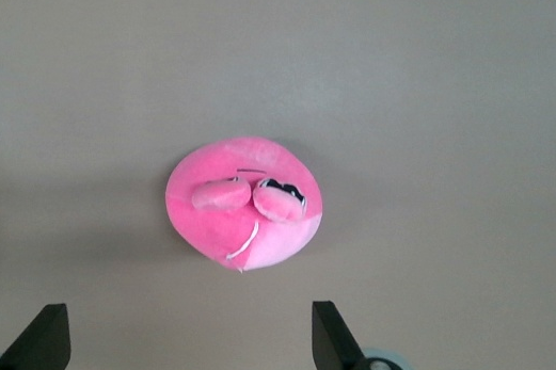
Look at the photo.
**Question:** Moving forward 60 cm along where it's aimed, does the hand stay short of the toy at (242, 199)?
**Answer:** No.

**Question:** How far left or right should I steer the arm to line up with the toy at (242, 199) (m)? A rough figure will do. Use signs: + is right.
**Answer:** 0.04

